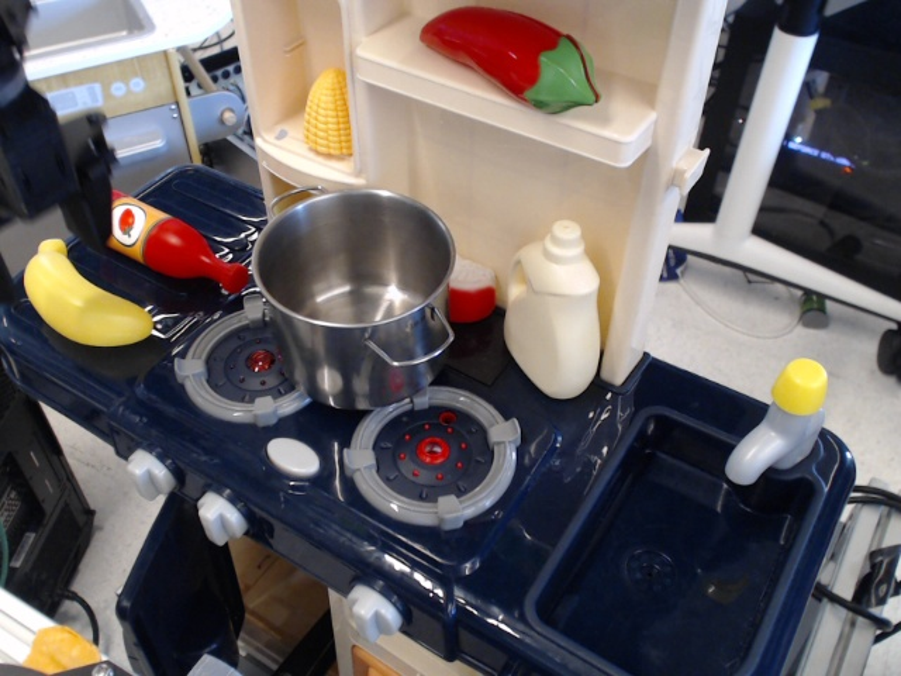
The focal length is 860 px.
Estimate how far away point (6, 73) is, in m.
0.340
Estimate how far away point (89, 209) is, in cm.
41.3
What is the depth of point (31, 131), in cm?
33.4
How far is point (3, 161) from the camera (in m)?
0.332
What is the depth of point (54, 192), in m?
0.359
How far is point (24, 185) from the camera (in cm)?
34.6
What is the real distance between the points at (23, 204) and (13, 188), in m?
0.010
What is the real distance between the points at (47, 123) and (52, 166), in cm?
2.1
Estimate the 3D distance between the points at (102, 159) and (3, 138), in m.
0.076
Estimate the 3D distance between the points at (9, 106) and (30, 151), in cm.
1.8
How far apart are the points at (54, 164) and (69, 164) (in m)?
0.008
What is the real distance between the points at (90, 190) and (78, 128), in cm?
2.9
